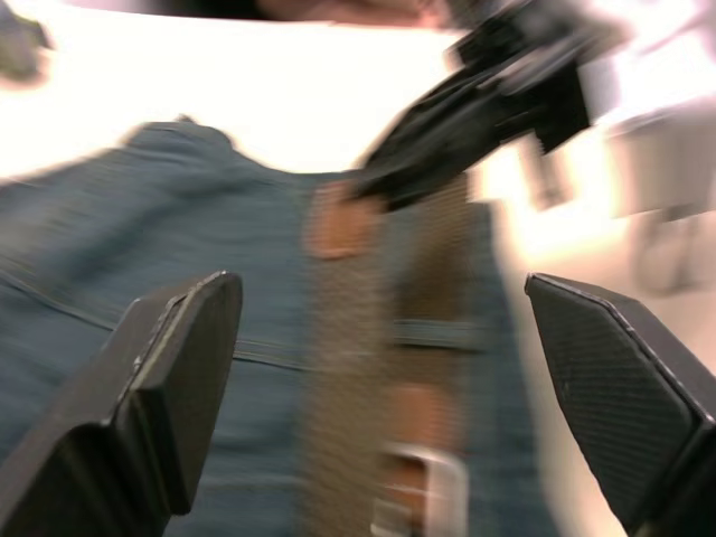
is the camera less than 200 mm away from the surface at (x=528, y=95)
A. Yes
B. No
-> A
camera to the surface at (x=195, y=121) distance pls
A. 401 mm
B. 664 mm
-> A
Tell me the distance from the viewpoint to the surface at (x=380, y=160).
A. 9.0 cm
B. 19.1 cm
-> B
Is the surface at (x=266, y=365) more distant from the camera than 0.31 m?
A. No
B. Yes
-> A
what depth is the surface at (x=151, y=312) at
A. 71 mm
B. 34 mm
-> A
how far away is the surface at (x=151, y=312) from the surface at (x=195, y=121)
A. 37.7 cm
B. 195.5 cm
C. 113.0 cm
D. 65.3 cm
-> A
